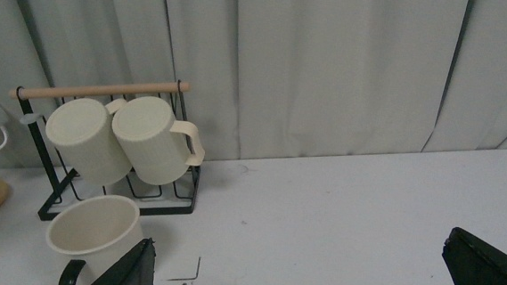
Forward distance along the gripper's pointing direction, fingertips to the cup at [95, 232]? -> 25.0 centimeters.
Looking at the image, is the cup at [95, 232] situated on the gripper's left or right? -> Left.
